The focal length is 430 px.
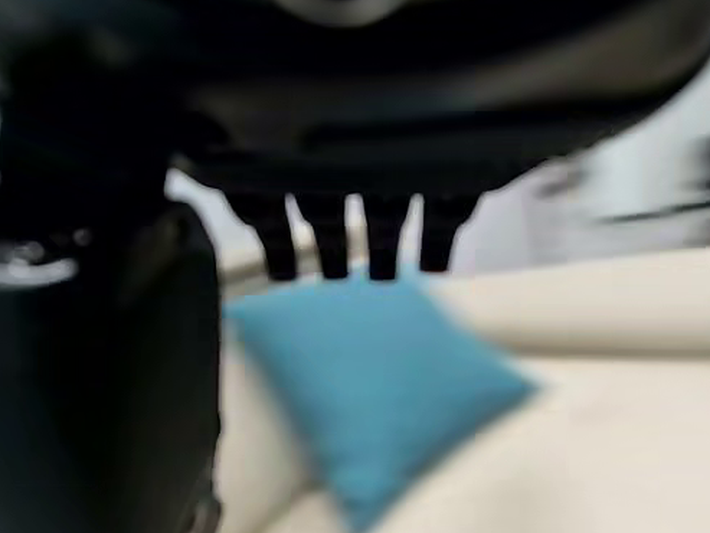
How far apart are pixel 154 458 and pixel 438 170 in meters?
0.067

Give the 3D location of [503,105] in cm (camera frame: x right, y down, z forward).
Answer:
(2.0, -2.1, 5.8)

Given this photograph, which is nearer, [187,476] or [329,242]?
[187,476]

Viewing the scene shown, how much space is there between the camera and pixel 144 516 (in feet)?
0.243

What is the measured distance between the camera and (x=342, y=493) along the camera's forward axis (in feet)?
1.758

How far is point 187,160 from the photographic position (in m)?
0.063

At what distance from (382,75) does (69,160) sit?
40 millimetres

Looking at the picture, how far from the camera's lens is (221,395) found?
0.087 m

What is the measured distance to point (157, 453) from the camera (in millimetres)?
73

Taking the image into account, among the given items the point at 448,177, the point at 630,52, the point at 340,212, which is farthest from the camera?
the point at 340,212

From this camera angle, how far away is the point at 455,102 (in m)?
0.057

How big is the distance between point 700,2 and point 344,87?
0.045m

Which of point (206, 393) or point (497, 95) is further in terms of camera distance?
point (206, 393)

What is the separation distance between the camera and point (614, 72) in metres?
0.056

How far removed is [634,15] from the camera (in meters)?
0.051

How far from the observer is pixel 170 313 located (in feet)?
0.216

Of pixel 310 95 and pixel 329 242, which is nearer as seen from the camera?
pixel 310 95

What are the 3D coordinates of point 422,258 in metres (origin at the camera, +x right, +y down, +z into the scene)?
(0.021, -0.002, 0.132)

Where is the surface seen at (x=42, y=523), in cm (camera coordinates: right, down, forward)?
(-4.7, 3.9, 6.7)

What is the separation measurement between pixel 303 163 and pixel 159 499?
0.204 ft

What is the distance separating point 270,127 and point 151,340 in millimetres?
35

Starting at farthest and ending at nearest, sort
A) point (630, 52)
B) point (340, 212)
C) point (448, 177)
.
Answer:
point (340, 212) > point (448, 177) > point (630, 52)

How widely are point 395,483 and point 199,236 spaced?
1.785 ft
